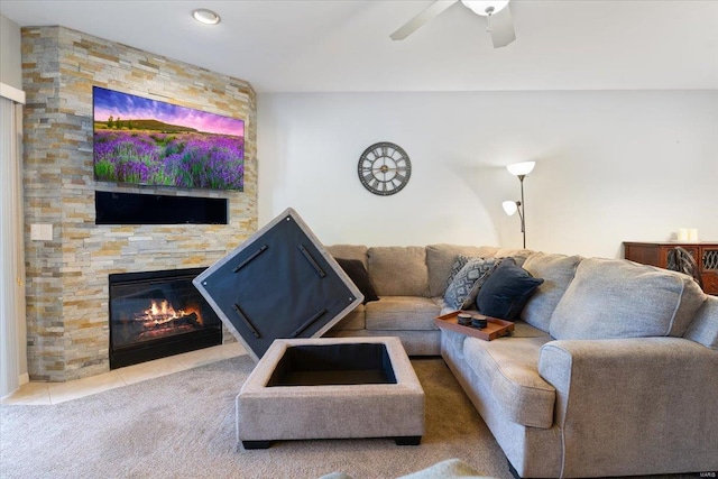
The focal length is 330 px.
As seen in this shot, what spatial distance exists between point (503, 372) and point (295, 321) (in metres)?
1.55

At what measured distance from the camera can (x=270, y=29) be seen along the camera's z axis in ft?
8.13

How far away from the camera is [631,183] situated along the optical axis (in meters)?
3.68

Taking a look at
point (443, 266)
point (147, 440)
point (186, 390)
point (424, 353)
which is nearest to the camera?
point (147, 440)

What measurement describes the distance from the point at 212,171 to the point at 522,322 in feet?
9.65

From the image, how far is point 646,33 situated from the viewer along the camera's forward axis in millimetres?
2545

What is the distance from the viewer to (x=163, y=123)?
2.86 m

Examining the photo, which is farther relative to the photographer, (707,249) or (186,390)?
(707,249)

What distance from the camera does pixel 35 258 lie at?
8.05 feet

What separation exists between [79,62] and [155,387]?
2524mm

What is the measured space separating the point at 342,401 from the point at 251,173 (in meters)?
2.71

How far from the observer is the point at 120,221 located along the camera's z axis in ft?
9.00

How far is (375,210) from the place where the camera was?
3.75 meters

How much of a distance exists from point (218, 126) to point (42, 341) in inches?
88.0

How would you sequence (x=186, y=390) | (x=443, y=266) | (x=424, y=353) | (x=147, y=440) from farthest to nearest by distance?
(x=443, y=266) > (x=424, y=353) > (x=186, y=390) > (x=147, y=440)

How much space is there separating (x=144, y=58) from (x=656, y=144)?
5.25 meters

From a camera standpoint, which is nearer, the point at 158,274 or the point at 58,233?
the point at 58,233

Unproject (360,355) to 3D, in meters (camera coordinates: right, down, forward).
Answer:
(0.01, 0.75, 2.13)

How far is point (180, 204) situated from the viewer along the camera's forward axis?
3049 mm

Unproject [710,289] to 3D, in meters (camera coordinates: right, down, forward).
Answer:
(3.44, 0.49, 3.21)

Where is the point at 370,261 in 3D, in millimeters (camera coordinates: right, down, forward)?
(120, 228, 3332)

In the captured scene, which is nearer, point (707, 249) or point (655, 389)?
point (655, 389)

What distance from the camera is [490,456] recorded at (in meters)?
1.60
